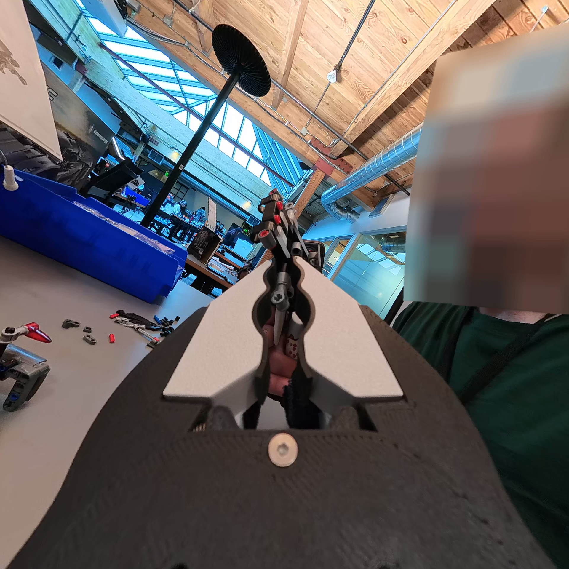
closer: the point at (129, 225) or the point at (88, 66)	the point at (129, 225)
the point at (308, 425) distance from lens	21 cm
estimated depth of the point at (170, 21)	347 cm
depth separation the point at (76, 110) to the point at (334, 6)	192 cm
